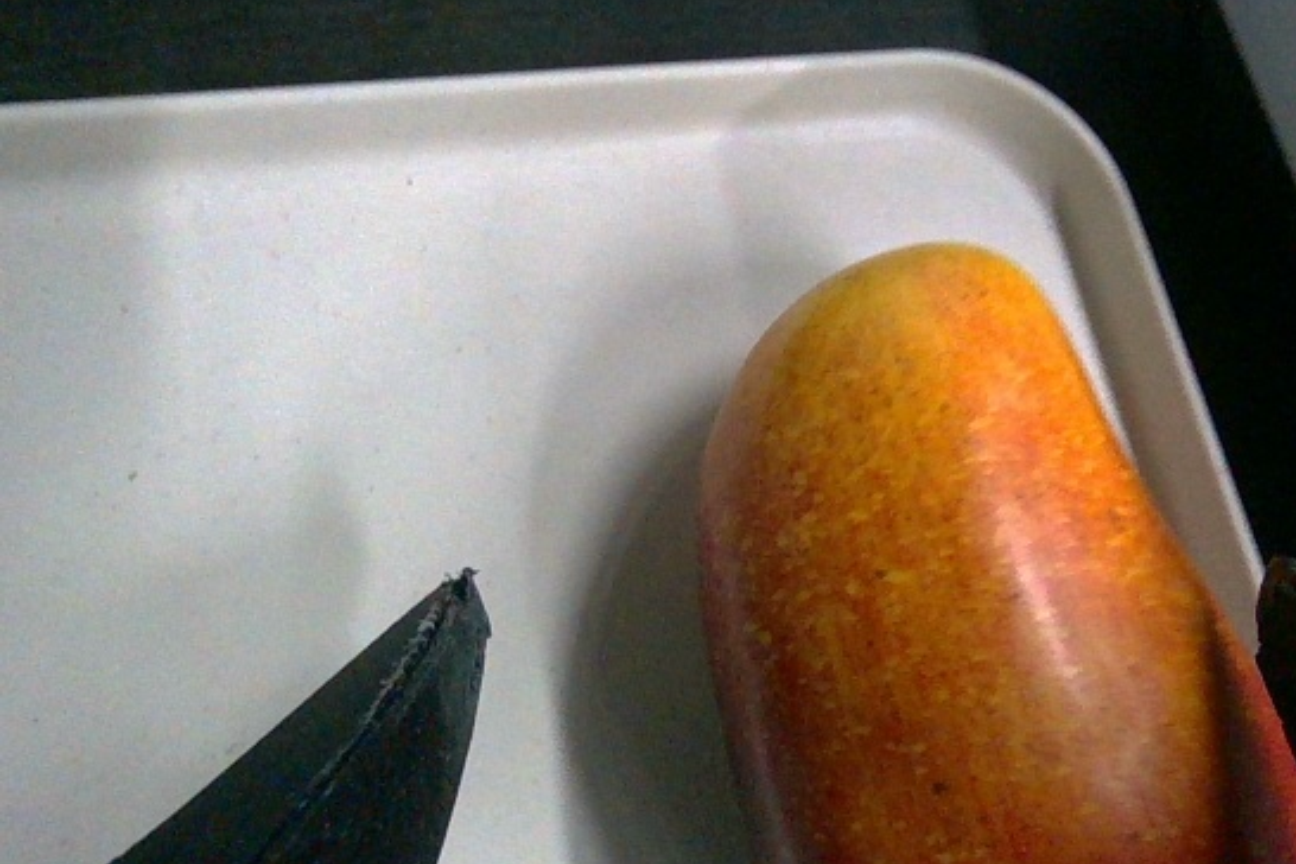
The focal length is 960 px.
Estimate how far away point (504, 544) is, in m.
0.14
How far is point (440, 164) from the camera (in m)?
0.16
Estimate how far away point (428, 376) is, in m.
0.15
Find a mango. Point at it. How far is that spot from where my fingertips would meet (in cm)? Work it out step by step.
Where the fingertips would meet: pixel (867, 602), depth ≈ 10.0 cm
Mango: pixel (998, 506), depth ≈ 9.2 cm
Forward = object depth - fingertip depth = 9.2 - 10.0 = -0.8 cm
Right of the fingertips ≈ 1.2 cm
Down from the fingertips ≈ -1.1 cm
Total distance = √(forward² + right² + down²) = √((-0.8)² + 1.2² + (-1.1)²) = 1.8 cm
